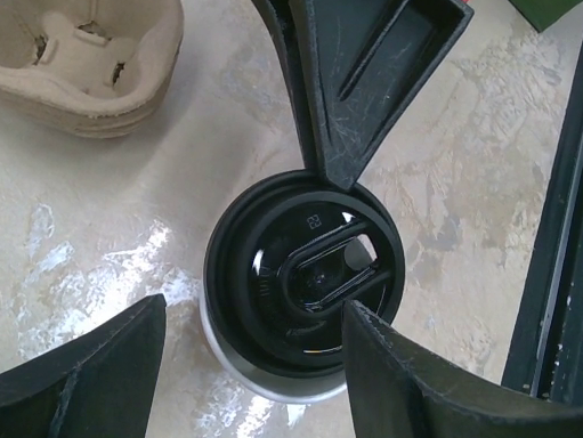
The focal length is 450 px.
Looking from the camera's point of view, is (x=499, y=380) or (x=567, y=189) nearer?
(x=499, y=380)

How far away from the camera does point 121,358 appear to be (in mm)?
102

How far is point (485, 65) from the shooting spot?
1.439 ft

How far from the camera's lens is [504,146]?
1.355 ft

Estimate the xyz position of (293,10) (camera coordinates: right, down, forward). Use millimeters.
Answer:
(1, -79, 171)

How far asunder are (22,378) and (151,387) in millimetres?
54

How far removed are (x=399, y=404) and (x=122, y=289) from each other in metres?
0.214

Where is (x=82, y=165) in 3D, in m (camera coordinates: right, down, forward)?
(-0.131, -0.033, 0.275)

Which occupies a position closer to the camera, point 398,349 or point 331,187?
point 398,349

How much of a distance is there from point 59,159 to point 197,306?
0.125 meters

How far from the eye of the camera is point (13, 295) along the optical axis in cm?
23.8

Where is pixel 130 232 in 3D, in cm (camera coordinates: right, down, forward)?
(-10.0, 0.8, 27.2)

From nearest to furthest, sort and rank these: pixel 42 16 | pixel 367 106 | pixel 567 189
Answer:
pixel 367 106, pixel 42 16, pixel 567 189

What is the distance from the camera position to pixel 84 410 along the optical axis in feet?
0.268

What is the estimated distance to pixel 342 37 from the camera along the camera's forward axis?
17.4cm

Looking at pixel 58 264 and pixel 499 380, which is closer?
pixel 58 264

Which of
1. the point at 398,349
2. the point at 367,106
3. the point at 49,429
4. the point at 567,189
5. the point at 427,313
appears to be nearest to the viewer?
the point at 49,429

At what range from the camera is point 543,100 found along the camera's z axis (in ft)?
1.487

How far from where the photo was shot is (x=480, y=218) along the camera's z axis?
37.5cm

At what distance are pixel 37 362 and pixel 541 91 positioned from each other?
0.503 meters

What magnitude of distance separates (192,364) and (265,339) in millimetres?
107

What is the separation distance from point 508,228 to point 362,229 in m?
0.252

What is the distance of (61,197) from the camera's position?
264 millimetres
